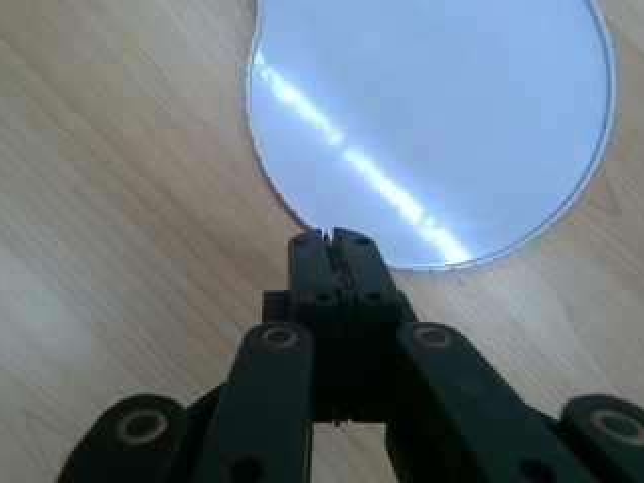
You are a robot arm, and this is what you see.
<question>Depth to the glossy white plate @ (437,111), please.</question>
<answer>209 millimetres</answer>
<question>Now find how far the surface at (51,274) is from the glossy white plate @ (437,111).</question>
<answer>207 millimetres</answer>
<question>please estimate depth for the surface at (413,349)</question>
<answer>70 millimetres</answer>
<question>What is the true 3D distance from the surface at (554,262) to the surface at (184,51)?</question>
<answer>211 millimetres</answer>
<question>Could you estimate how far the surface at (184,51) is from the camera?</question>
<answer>214 millimetres</answer>
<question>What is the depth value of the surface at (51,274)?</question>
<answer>213 millimetres</answer>
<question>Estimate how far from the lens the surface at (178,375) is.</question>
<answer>216 millimetres</answer>
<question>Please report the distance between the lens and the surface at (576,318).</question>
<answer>223 millimetres</answer>
